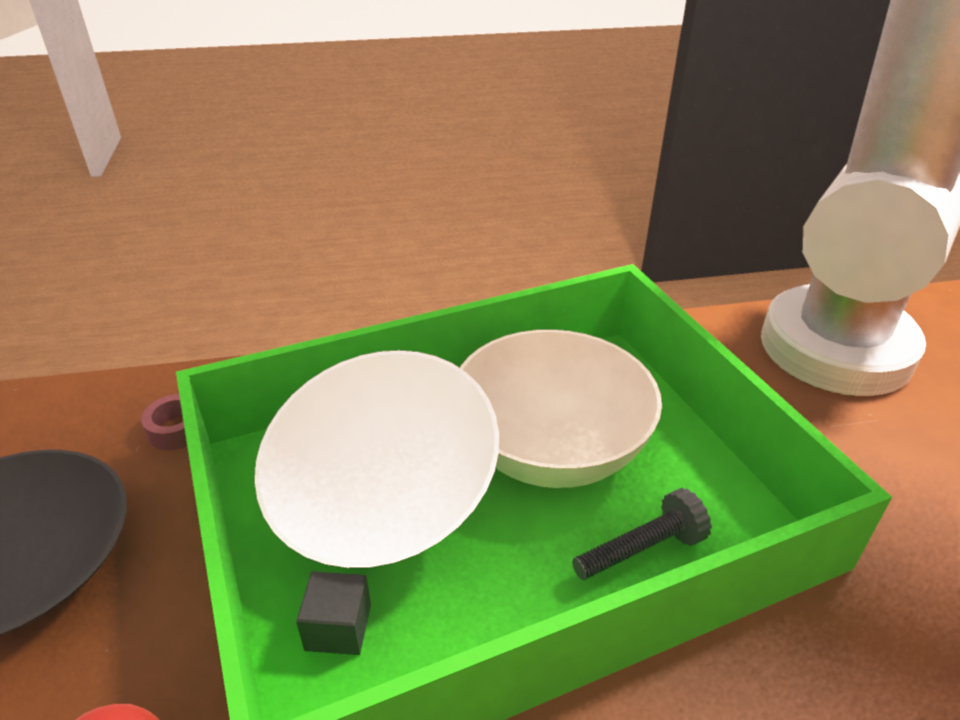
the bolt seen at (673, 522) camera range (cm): 49.8
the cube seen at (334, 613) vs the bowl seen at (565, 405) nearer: cube
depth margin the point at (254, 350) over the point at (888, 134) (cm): 154.7
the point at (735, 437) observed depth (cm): 57.7
